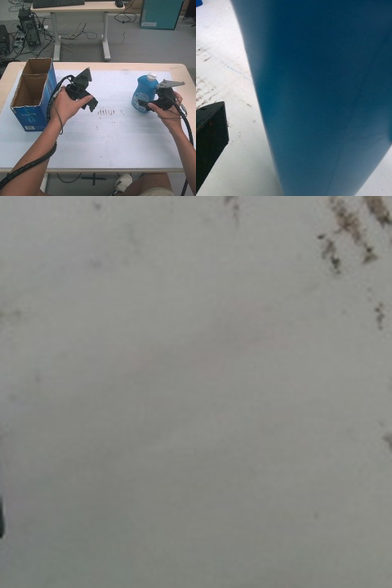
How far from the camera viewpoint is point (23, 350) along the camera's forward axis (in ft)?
0.61

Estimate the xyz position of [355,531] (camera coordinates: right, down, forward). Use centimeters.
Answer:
(5.7, 5.0, 19.5)

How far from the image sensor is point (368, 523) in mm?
195

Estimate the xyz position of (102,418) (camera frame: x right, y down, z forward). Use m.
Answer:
(-0.033, 0.009, 0.188)

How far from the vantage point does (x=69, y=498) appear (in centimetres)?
18.9

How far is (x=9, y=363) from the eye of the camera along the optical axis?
0.607 ft

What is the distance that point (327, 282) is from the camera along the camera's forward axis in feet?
0.62

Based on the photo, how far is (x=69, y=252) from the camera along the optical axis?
184 mm

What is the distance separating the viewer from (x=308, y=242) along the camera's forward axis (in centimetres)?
18.8

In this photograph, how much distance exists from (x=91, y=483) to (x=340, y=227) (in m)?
0.12

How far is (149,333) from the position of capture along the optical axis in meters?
0.19

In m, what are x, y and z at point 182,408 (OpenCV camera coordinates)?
(-0.005, 0.006, 0.189)

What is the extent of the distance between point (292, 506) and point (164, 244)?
0.332 ft

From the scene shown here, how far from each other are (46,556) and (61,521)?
14mm

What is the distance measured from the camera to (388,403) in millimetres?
193

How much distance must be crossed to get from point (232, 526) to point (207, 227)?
104mm

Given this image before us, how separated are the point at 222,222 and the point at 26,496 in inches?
4.56

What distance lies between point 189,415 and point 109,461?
1.26 inches
